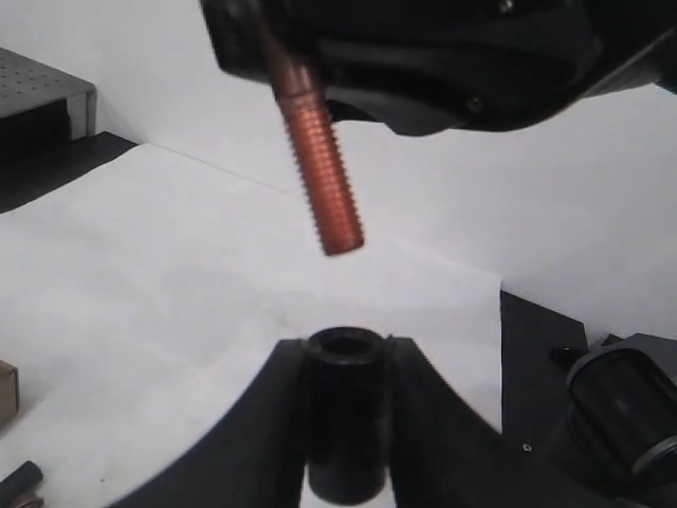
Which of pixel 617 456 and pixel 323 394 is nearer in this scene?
pixel 323 394

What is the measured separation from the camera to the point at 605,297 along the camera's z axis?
72.0 centimetres

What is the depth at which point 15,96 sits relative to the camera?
27.43 inches

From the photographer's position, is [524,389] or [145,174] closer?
[524,389]

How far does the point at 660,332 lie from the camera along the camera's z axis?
723 mm

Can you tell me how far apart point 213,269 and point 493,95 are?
20.07 inches

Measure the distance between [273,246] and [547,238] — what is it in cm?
36.3

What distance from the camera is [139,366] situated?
468mm

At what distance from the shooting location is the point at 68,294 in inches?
20.31

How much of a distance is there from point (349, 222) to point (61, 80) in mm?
809

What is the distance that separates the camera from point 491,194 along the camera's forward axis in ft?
2.262

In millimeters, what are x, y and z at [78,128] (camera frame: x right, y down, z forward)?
(-385, -152, 779)

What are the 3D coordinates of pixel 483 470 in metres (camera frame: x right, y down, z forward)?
(0.019, 0.031, 0.068)

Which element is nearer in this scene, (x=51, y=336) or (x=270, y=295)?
(x=51, y=336)

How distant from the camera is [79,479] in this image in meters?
0.378

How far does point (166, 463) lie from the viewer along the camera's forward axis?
0.405m

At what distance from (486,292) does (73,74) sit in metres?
0.678

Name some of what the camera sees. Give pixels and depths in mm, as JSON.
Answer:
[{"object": "copper bolt", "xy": [316, 159], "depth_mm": 103}, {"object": "black sleeve", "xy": [343, 424], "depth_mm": 103}, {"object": "small screw", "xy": [473, 104], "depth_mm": 140}]
